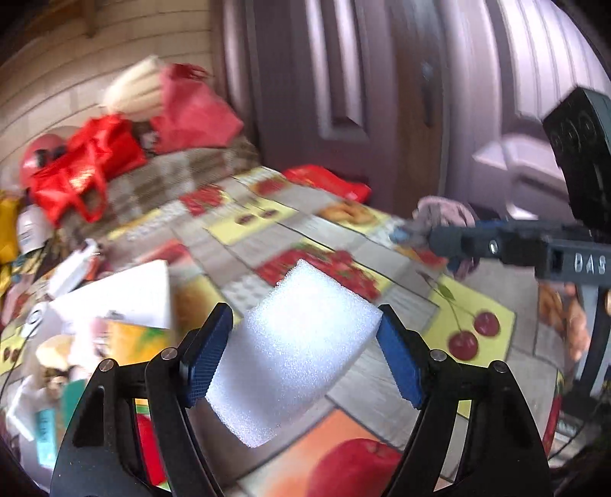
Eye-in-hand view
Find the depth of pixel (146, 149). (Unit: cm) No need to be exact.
Somewhere near 67 cm.
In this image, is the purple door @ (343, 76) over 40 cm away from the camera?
Yep
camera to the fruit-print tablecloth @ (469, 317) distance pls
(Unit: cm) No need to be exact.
Roughly 21 cm.
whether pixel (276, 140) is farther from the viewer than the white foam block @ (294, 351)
Yep
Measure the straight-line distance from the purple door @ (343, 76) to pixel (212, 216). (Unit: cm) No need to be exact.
roughly 60 cm
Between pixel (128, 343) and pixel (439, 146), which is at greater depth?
I'd go with pixel (439, 146).
